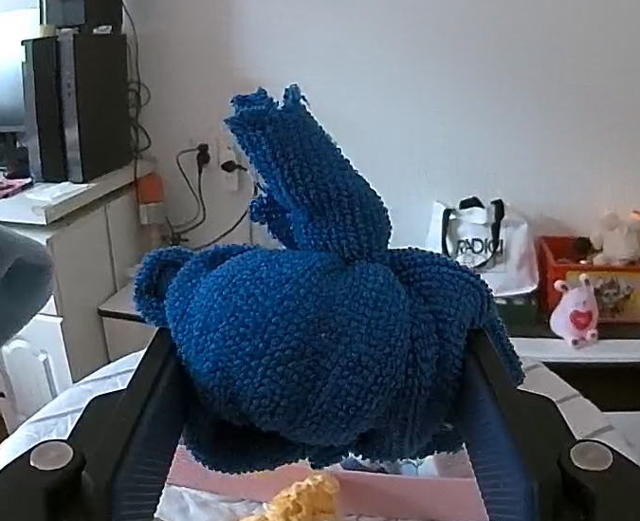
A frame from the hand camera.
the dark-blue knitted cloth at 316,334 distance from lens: 0.10 m
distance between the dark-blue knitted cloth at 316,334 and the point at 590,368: 1.43 m
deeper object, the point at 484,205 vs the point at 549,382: the point at 484,205
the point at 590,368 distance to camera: 1.34 m
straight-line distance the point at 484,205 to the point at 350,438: 1.54 m
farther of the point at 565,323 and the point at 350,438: the point at 565,323
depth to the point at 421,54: 1.47 m
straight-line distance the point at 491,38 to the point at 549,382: 1.10 m
